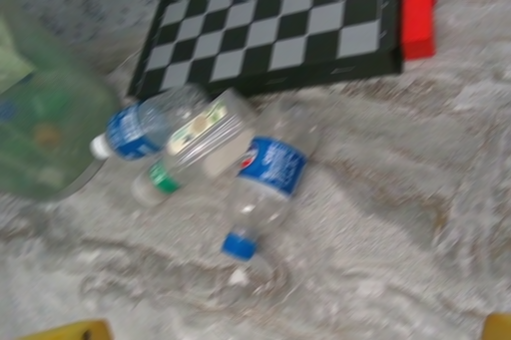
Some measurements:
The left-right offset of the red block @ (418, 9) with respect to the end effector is 13 centimeters to the right.
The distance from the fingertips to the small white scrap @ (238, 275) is 31 centimeters.
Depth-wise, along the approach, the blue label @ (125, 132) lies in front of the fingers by 38 centimeters.
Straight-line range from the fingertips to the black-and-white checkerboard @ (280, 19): 44 centimeters.
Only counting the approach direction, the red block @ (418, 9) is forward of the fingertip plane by 37 centimeters.
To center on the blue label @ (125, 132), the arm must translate left.
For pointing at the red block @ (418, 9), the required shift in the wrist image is up.
